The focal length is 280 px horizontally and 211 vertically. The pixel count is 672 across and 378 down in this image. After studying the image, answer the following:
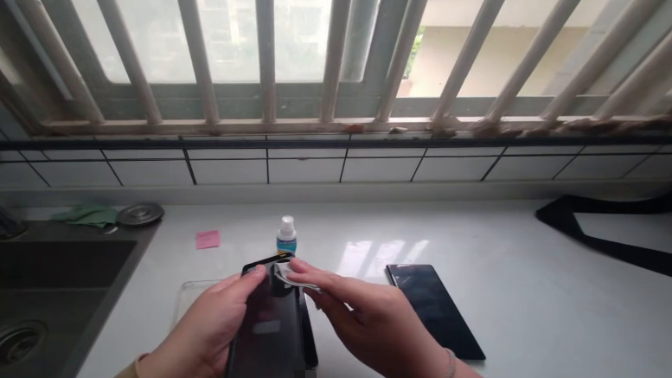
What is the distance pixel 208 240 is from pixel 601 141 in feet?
2.523

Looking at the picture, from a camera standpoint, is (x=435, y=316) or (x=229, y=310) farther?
(x=435, y=316)

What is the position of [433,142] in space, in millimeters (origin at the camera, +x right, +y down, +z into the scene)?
(171, -112, 564)

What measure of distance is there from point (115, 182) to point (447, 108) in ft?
2.134

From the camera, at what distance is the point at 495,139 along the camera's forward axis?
0.588 m

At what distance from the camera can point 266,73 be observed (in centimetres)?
42.0

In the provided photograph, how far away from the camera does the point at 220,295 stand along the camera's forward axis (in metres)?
0.254

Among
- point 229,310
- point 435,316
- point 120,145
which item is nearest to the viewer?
point 229,310

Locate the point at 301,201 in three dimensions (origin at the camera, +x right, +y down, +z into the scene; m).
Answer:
(-0.082, 0.037, 0.625)

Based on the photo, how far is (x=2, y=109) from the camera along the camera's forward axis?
344mm

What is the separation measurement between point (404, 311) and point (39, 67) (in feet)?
2.314

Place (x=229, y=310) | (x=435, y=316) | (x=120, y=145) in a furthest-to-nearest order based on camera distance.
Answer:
(x=120, y=145) → (x=435, y=316) → (x=229, y=310)

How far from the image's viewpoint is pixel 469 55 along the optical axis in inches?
18.74

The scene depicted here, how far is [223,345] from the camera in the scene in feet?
0.747

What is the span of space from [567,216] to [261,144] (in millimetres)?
595

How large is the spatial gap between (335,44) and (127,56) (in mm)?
300

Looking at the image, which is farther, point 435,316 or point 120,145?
point 120,145

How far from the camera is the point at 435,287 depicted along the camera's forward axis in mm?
429

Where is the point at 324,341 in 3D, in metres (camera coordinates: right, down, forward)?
(-0.016, 0.247, 0.332)

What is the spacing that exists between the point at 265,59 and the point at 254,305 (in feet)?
1.450

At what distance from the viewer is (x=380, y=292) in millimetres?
261

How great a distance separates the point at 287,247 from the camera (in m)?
0.443
